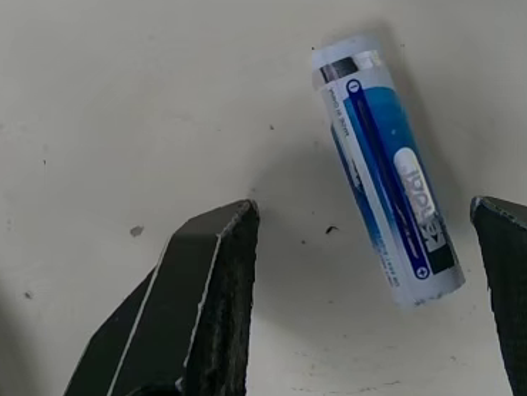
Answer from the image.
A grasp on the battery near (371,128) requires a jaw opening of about 0.013 m.
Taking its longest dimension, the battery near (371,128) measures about 0.049 m.
